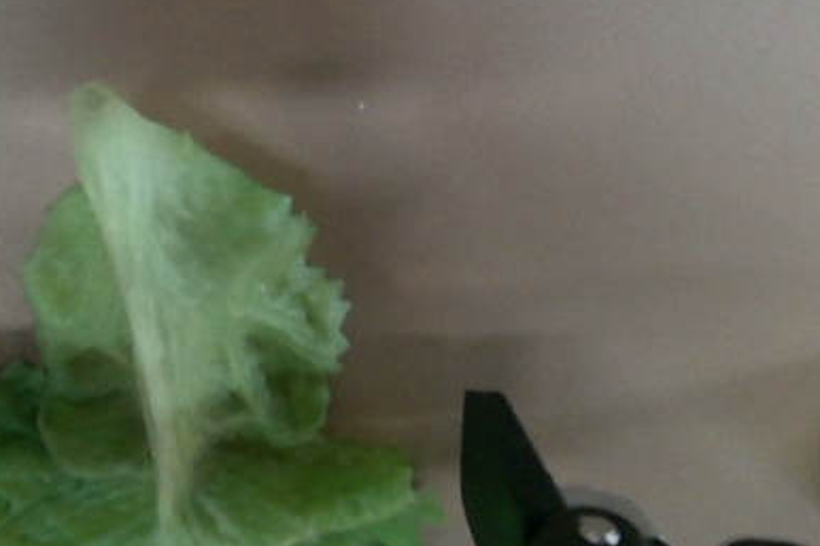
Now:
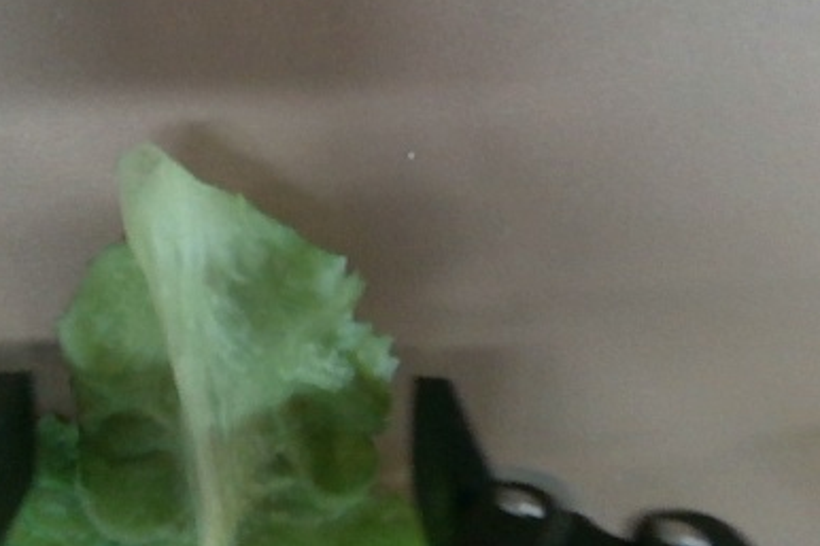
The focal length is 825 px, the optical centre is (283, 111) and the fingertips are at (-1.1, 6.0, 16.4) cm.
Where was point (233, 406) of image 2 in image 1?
[184, 341]
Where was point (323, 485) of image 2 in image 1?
[277, 423]
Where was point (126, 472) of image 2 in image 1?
[88, 413]
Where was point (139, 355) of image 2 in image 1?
[96, 296]
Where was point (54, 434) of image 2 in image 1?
[21, 380]
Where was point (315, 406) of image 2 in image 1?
[269, 346]
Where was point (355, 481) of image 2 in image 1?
[308, 420]
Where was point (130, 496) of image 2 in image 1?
[92, 435]
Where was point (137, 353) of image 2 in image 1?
[94, 294]
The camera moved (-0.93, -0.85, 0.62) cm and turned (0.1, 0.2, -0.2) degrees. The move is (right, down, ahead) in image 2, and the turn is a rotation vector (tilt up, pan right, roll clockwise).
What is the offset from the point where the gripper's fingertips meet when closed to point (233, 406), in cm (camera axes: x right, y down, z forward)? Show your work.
In image 1: (184, 341)
Lens distortion: small
Corrected for the turn = (184, 341) rotated by (-0.1, -0.2, 0.2) degrees = (180, 342)
Parallax in y = 342 - 406 = -64 px
Pixels from centre = 342 - 111 = 231 px
Depth = (focal length * move down - pixels from centre * move ahead) / parallax = (825 * (-0.85) - 231 * 0.62) / (-64) = (-701.25 - 143.22) / (-64) = -844.47 / (-64) = 13.2 cm
Right of the camera = (x - centre x) * depth / focal length = (233 - 283) * 13.2 / 825 = -0.8 cm
Down from the camera = (y - centre y) * depth / focal length = (406 - 111) * 13.2 / 825 = 4.7 cm
Offset = (right, down, depth) - fingertips = (-0.8, 4.7, 13.2) - (-1.1, 6.0, 16.4) = (0.3, -1.3, -3.2) cm
Between the fingers? maybe
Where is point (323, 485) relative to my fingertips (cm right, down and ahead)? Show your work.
In image 1: (277, 423)
Lens distortion: small
Corrected for the turn = (277, 423) rotated by (-0.1, -0.2, 0.2) degrees = (273, 425)
Parallax in y = 425 - 485 = -60 px
Pixels from centre = 425 - 111 = 314 px
Depth = (focal length * move down - pixels from centre * move ahead) / parallax = (825 * (-0.85) - 314 * 0.62) / (-60) = (-701.25 - 194.68) / (-60) = -895.93 / (-60) = 14.9 cm
Right of the camera = (x - centre x) * depth / focal length = (323 - 283) * 14.9 / 825 = 0.7 cm
Down from the camera = (y - centre y) * depth / focal length = (485 - 111) * 14.9 / 825 = 6.8 cm
Offset = (right, down, depth) - fingertips = (0.7, 6.8, 14.9) - (-1.1, 6.0, 16.4) = (1.8, 0.8, -1.5) cm
Between the fingers? yes
